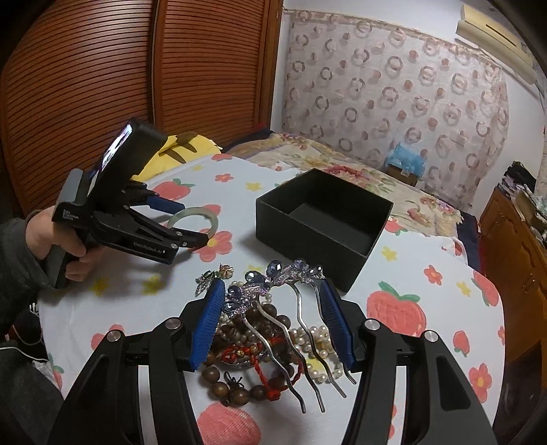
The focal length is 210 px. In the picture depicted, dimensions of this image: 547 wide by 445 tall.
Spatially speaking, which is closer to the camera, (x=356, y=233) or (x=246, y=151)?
(x=356, y=233)

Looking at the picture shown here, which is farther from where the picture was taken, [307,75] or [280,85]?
[280,85]

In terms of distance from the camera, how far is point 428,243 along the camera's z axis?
0.271m

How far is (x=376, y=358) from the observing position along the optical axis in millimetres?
53

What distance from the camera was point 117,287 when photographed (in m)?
0.181

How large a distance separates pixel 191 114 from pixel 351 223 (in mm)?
930

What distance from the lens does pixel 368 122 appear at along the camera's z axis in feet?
5.411

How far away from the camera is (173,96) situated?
71.1 cm

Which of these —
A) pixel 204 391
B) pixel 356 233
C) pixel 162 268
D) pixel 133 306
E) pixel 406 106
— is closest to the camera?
pixel 204 391

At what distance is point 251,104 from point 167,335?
1.365 meters

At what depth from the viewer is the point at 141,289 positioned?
0.611 feet

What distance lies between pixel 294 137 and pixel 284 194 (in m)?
1.255

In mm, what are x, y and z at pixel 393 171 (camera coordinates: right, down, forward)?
(1037, -509, 1548)

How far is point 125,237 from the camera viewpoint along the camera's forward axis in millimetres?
140

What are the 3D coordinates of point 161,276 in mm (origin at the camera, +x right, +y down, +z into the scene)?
(-121, 49, 202)

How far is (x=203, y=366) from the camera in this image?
139 millimetres

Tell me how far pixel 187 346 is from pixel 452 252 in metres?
0.911

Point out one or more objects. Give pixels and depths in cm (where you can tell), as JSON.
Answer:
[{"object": "blue-flower hair comb", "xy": [274, 284]}, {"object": "black box", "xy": [325, 226], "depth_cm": 28.5}]
